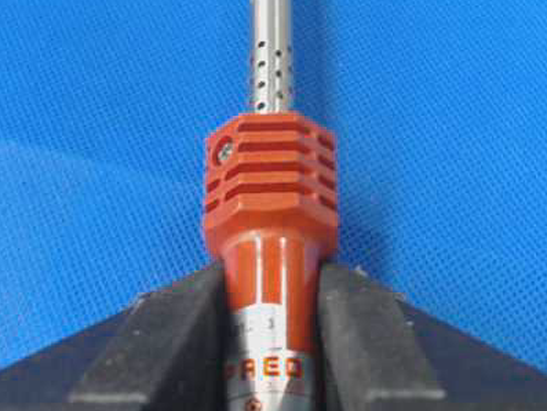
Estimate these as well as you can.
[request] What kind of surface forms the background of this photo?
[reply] The background is a bright blue surface with a fine, fabric-like texture.
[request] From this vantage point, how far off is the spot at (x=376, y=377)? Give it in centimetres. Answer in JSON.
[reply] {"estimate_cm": 9}
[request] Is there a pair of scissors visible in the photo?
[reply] No, there is not.
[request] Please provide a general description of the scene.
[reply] A tool with a metal tube and an orange-red handle is seen from above, with a row of small holes along the tube and a slotted collar below it. The lower part of the handle bears a pale label with lettering and lies between two dark gripper fingers. The background is a bright blue, textured surface.
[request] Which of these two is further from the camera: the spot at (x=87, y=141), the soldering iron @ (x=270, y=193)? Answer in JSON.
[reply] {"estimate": "spot at (x=87, y=141)"}
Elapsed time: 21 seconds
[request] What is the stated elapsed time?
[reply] The stated elapsed time is 21 seconds.
